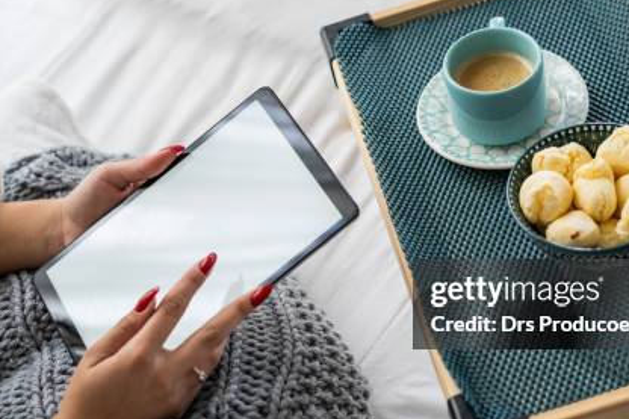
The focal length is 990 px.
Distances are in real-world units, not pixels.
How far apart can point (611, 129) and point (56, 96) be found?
62 cm

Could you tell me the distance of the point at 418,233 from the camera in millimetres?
799

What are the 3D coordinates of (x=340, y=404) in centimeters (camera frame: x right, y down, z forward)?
(2, 16, 83)

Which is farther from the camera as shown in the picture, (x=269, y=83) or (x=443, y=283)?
(x=269, y=83)

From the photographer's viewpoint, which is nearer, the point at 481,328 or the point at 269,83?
the point at 481,328

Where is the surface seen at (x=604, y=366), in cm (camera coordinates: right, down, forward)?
(20, 11, 69)

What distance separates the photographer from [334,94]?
3.81ft

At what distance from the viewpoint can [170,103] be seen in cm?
121

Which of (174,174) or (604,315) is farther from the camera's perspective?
(174,174)

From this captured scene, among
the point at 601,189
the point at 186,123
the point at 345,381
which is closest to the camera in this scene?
the point at 601,189

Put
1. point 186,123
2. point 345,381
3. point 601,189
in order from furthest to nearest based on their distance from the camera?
point 186,123
point 345,381
point 601,189

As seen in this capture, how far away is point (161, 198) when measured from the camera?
0.89m

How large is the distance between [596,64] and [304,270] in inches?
14.0

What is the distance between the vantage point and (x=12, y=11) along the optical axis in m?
1.36

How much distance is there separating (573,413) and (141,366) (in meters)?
0.32

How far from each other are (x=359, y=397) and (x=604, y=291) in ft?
0.77

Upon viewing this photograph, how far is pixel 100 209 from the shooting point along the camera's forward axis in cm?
91

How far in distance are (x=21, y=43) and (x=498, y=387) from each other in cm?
88

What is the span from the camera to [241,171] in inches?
34.8

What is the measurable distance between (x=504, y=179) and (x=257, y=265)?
217mm

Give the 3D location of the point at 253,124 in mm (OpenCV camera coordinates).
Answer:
(-56, -77, 901)

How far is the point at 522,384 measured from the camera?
693 millimetres

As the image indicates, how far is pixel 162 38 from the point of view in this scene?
1279mm
